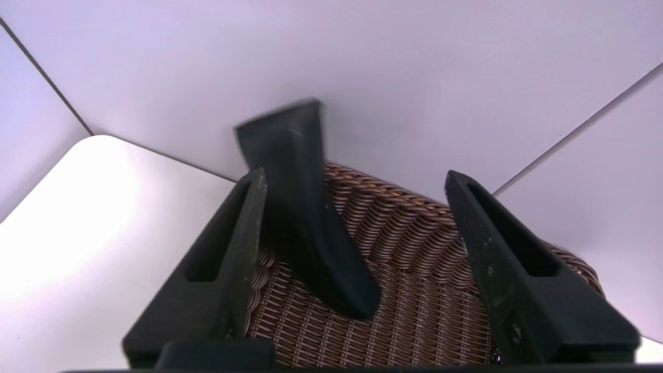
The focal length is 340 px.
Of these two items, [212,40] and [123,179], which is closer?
[212,40]

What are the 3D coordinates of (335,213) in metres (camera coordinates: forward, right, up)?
(0.240, 0.004, -0.017)

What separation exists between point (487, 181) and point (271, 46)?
7.03 inches

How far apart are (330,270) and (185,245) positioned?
16.8cm

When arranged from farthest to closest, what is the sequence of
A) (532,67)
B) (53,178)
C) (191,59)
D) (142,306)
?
(53,178) → (142,306) → (191,59) → (532,67)

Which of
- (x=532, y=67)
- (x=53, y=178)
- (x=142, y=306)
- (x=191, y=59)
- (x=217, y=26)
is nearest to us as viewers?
(x=532, y=67)

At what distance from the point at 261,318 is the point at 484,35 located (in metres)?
0.278

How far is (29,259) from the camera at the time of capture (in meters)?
0.309

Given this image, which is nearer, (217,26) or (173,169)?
(217,26)

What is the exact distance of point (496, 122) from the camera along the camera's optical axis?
20.0cm

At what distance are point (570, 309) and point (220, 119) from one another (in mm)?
276

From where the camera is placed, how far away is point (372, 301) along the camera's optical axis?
274mm

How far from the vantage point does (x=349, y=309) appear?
27.4 centimetres

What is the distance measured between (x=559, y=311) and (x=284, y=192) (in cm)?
18.4

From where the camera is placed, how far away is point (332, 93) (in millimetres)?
224

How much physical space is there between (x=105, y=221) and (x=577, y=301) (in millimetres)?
385

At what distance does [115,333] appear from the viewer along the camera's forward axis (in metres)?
0.290

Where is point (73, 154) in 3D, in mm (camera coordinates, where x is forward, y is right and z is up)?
(364, -283, 38)

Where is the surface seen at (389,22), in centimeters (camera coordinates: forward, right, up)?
(16.9, 3.0, 8.5)

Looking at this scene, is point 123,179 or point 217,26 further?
point 123,179

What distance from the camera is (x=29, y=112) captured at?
0.307 metres

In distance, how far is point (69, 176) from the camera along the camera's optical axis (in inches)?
13.84

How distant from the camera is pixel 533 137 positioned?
201 millimetres
